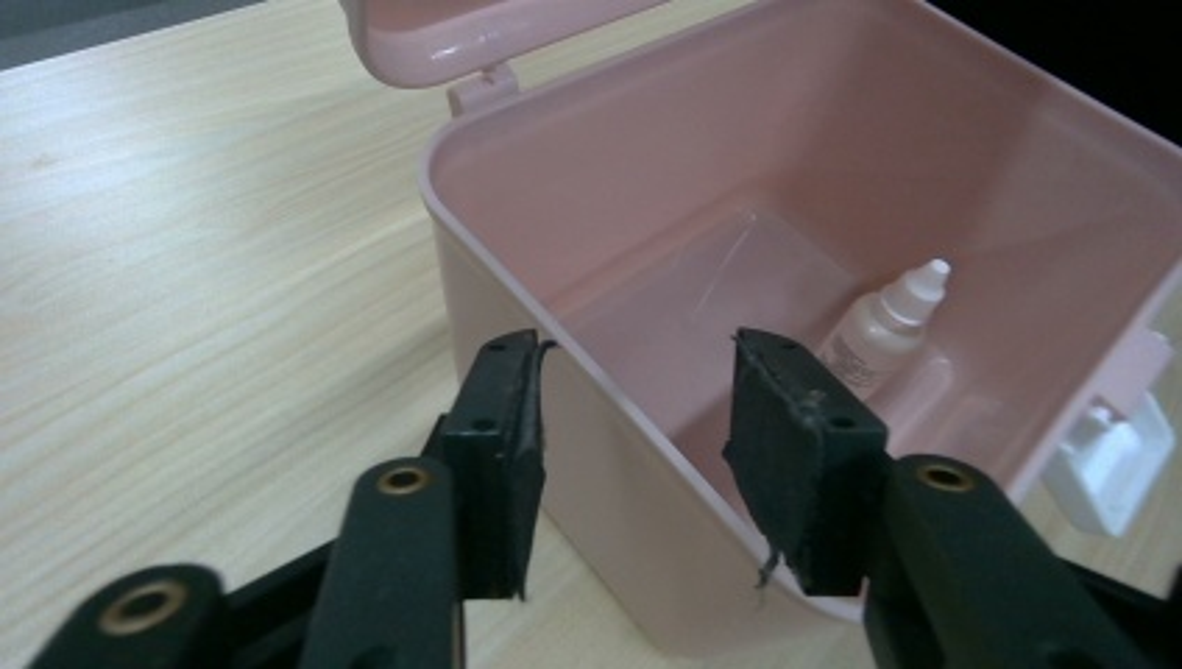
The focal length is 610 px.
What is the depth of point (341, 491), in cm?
23.0
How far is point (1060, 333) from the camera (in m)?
0.241
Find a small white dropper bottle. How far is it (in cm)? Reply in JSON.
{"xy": [887, 327], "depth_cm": 23.1}
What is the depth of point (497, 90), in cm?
17.5
